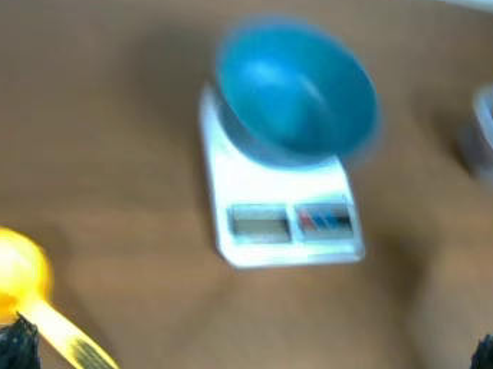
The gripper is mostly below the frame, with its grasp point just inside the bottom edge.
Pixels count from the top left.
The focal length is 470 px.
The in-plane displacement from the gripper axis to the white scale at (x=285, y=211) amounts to 23mm to the right and 154mm down.
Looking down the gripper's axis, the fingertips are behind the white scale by 345mm.
